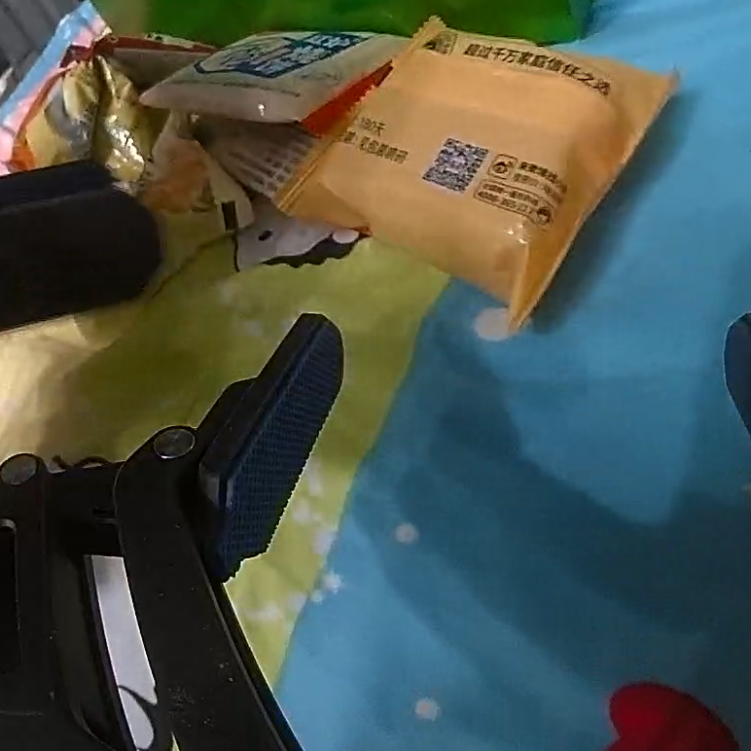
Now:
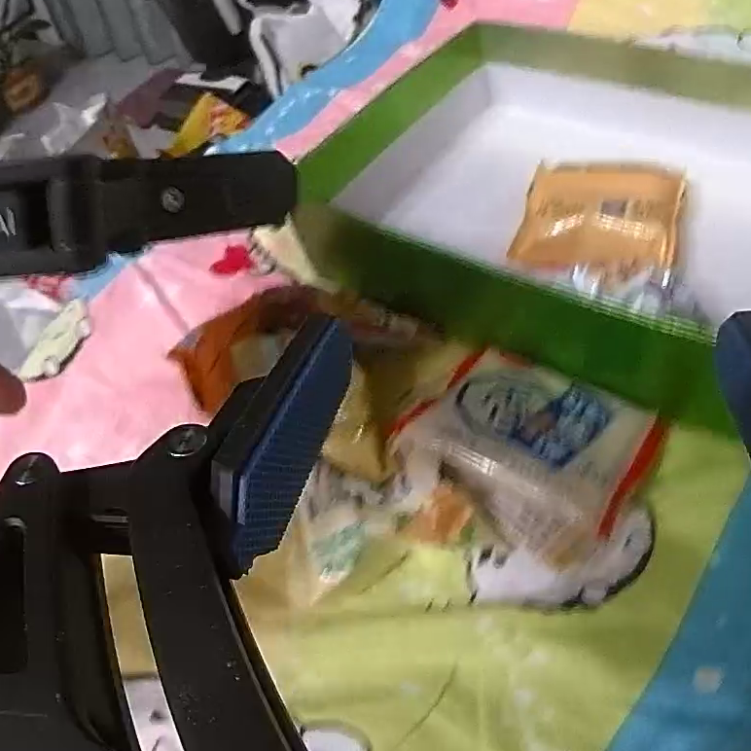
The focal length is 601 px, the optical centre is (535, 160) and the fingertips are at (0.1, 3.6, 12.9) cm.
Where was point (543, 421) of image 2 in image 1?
[277, 53]
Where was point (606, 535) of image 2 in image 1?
[330, 126]
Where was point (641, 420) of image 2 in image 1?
[396, 41]
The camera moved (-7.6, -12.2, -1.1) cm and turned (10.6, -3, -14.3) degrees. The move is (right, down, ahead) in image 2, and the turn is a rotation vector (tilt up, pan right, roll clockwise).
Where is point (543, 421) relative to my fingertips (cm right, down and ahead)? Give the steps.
Match in image 1: (277, 53)
Lens distortion: too large to triangulate
Estimated depth ≈ 21.7 cm
Right of the camera ≈ 0.3 cm
Down from the camera ≈ 10.1 cm
From the fingertips = (right, down, depth) - fingertips = (0.3, 10.1, 21.7) - (0.1, 3.6, 12.9) = (0.2, 6.5, 8.8) cm
Between the fingers? no
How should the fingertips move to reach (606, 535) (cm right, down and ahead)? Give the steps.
Match in image 1: (330, 126)
Lens distortion: too large to triangulate
Estimated depth ≈ 18.0 cm
Right of the camera ≈ 2.5 cm
Down from the camera ≈ 13.1 cm
From the fingertips = (right, down, depth) - fingertips = (2.5, 13.1, 18.0) - (0.1, 3.6, 12.9) = (2.4, 9.5, 5.1) cm
Between the fingers? no
